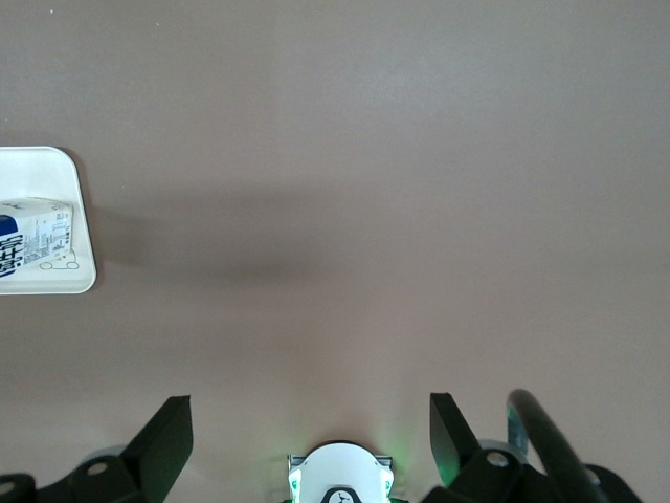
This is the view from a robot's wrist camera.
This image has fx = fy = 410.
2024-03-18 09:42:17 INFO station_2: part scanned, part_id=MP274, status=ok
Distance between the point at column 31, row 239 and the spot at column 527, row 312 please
About 0.712 meters.

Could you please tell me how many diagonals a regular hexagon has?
A regular hexagon has nine diagonals.

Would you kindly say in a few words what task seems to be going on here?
Apparently picking or placing a package

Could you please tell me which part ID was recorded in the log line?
Part ID MP274

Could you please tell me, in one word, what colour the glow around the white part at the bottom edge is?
Green

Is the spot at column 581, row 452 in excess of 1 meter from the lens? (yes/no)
No.

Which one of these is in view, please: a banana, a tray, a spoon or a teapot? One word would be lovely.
Tray

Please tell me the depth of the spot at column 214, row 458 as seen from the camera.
About 0.729 meters.

